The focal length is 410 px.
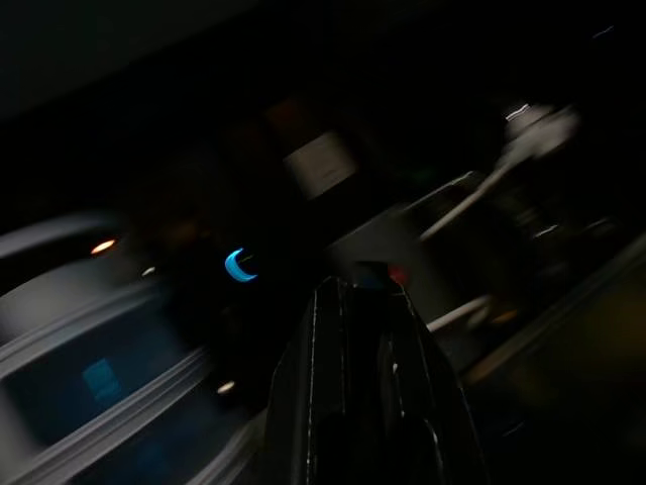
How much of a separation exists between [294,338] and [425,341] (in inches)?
1.00

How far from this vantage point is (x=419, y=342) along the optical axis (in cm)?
7.7

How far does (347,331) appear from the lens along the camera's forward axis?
0.262ft

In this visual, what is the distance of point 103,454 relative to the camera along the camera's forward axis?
40.5 centimetres

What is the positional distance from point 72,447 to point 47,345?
4.03 inches

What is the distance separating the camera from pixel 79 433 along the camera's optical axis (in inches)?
15.65

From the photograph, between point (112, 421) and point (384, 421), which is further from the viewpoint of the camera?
point (112, 421)

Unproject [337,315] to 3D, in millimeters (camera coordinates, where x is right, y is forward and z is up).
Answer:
(2, 83, -16)

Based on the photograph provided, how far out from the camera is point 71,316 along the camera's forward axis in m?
0.435

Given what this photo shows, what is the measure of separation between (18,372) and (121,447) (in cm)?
12.9

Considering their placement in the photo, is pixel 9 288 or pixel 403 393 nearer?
pixel 403 393

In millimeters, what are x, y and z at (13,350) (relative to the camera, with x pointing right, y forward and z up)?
(-306, 397, -109)

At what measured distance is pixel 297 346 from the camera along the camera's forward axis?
7.9 cm

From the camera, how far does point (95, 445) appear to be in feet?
1.314

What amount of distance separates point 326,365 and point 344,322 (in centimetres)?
1.2

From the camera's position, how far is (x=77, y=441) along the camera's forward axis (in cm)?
39.6

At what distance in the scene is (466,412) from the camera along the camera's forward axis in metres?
0.070

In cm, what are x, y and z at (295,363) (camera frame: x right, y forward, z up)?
(-0.6, 7.5, -2.3)
